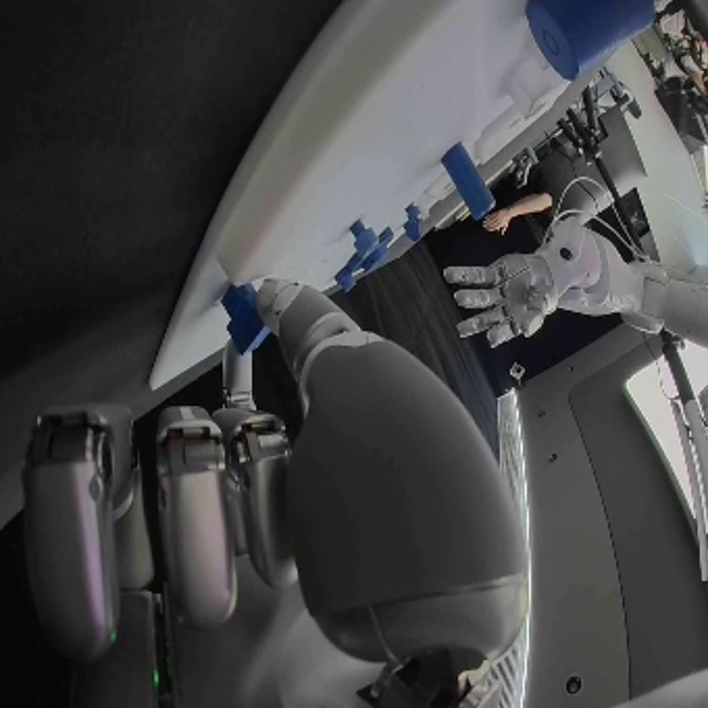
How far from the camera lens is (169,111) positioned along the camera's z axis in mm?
45

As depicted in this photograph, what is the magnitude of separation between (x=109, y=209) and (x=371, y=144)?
0.257 ft

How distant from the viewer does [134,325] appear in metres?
0.096

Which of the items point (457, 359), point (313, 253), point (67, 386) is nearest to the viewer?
point (67, 386)

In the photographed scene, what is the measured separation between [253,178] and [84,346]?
0.081m

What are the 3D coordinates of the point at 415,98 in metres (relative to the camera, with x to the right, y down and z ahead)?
(0.021, -0.063, 0.075)

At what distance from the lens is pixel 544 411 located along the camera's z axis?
226.8 cm

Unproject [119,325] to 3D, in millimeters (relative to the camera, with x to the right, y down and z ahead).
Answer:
(-92, -11, 86)

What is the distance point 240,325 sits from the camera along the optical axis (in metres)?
0.126

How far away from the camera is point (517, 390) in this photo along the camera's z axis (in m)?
2.815

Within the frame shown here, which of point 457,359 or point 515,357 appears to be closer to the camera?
point 457,359

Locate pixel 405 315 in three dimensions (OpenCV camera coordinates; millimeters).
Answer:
(269, -161, 1465)

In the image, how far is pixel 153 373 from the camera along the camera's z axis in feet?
0.473

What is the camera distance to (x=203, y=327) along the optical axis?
146mm

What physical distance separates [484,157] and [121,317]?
13.85 inches

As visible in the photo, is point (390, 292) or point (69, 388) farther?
point (390, 292)

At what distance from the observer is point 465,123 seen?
0.130 metres

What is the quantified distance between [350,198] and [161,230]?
0.243 ft

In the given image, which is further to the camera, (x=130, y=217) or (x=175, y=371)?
(x=175, y=371)

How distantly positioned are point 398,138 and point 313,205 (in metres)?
0.038

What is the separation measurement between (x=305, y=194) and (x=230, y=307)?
0.218 ft

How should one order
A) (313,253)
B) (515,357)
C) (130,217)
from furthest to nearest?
(515,357), (313,253), (130,217)

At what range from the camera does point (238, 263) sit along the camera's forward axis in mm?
92
